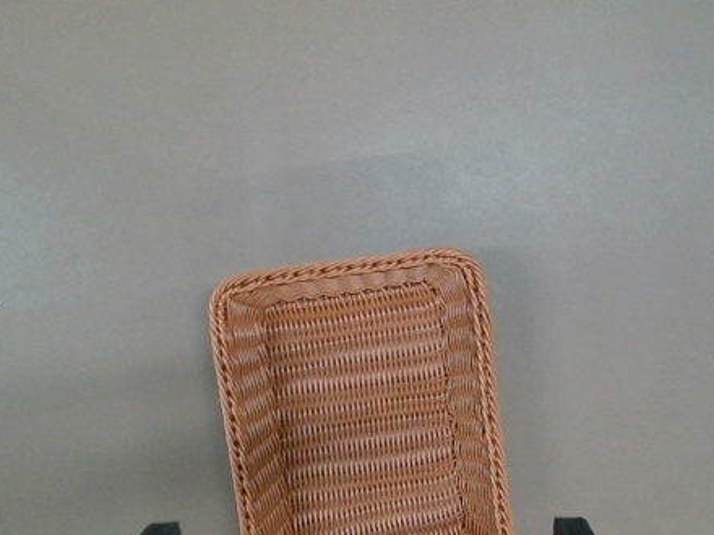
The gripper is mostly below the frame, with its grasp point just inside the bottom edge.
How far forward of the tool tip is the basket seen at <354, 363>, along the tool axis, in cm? About 44.5 centimeters
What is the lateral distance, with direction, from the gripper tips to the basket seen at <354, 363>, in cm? 4.0 centimeters to the left
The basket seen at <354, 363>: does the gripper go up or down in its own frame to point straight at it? Down
